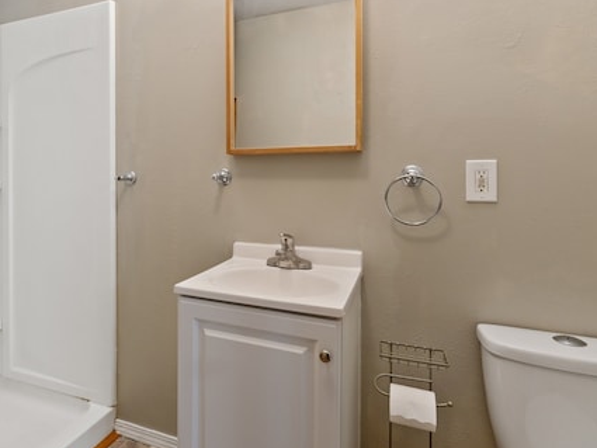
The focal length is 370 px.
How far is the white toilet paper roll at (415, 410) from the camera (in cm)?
97.3
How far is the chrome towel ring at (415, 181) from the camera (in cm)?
115.4
